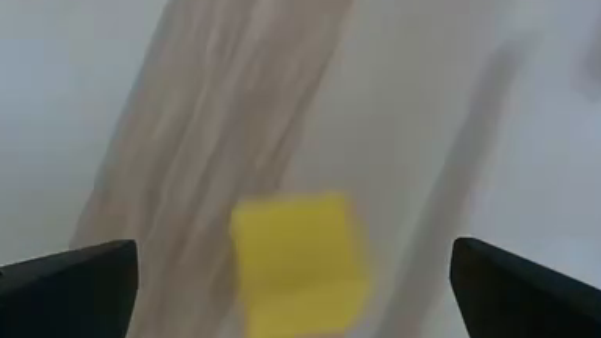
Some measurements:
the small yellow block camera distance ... 14.1cm
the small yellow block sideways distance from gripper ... right by 0.4cm
